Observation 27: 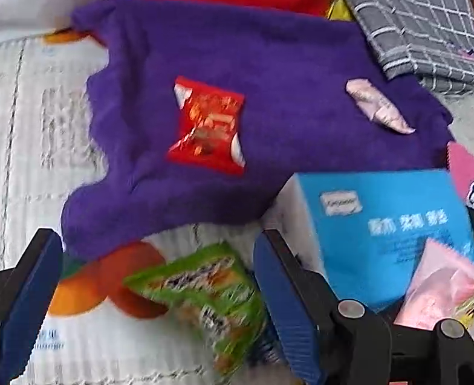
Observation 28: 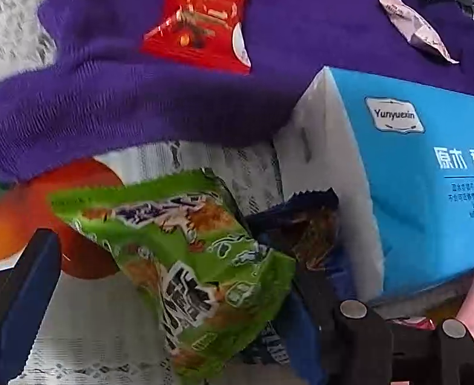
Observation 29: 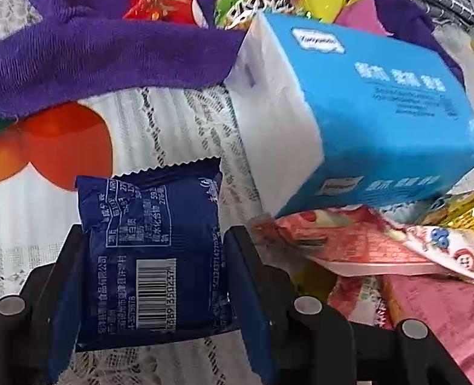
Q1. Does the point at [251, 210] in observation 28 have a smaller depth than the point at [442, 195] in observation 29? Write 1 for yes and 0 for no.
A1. 1

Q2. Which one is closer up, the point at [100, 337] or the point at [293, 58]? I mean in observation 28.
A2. the point at [100, 337]

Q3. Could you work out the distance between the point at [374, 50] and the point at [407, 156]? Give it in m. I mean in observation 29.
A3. 0.06 m

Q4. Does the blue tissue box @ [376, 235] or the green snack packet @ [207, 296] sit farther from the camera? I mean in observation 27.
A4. the blue tissue box

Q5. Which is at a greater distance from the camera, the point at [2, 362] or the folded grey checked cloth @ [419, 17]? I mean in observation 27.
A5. the folded grey checked cloth @ [419, 17]

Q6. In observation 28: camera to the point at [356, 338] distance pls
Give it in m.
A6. 0.07 m

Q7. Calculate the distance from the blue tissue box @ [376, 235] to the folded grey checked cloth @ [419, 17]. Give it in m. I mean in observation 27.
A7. 0.38 m

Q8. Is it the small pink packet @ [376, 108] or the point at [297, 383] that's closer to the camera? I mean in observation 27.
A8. the point at [297, 383]

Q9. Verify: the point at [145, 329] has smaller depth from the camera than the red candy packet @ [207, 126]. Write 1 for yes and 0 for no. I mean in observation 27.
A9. 1

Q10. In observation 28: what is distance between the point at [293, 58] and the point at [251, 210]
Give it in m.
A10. 0.10 m

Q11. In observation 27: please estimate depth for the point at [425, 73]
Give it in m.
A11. 0.38 m

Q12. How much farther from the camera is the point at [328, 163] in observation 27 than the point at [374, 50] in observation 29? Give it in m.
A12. 0.13 m

